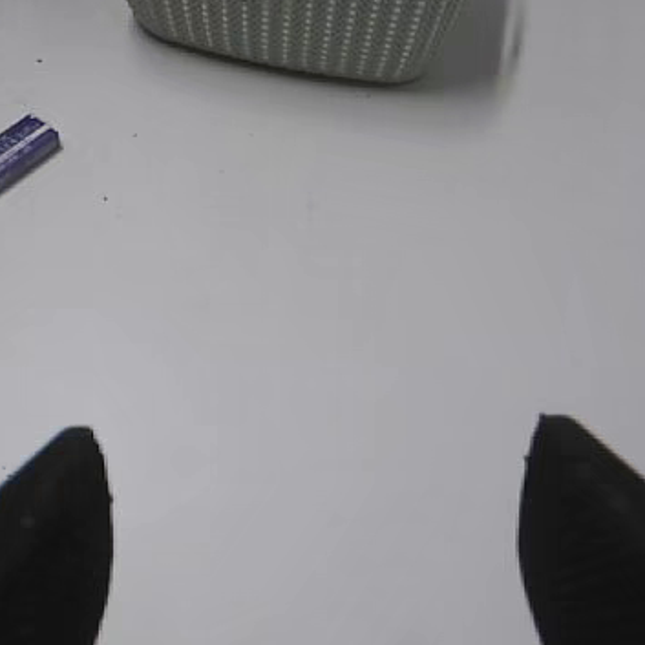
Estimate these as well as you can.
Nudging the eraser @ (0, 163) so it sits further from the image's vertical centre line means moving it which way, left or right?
left
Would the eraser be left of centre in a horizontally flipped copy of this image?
no
